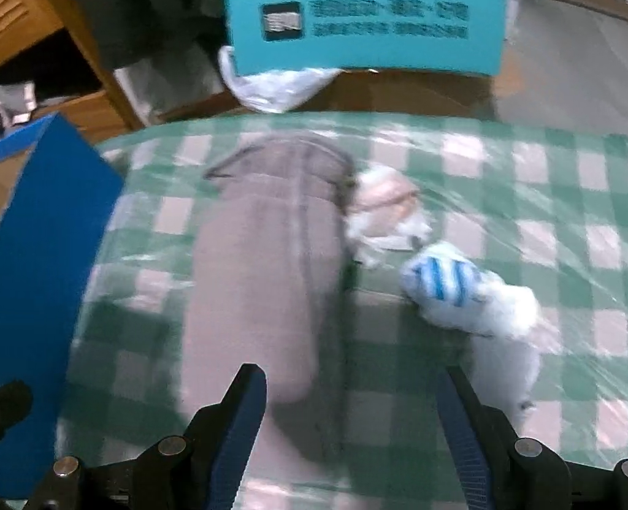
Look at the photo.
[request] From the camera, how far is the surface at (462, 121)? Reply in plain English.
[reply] The depth of the surface at (462, 121) is 11.2 inches.
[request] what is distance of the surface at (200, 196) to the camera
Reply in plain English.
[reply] The depth of the surface at (200, 196) is 12.5 inches.
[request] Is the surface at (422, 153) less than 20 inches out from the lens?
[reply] yes
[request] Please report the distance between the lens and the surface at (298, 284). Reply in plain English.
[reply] The image puts the surface at (298, 284) at a depth of 8.0 inches.
